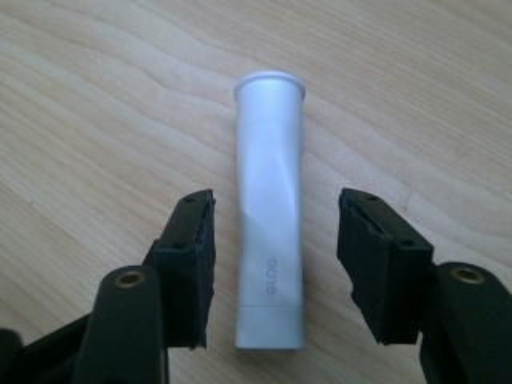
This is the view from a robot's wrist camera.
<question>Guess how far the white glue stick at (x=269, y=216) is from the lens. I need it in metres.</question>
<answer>0.109 metres.</answer>
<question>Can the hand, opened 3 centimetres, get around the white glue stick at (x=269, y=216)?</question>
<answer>Yes</answer>
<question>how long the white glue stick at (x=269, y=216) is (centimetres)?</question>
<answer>I'd say 8.9 centimetres.</answer>
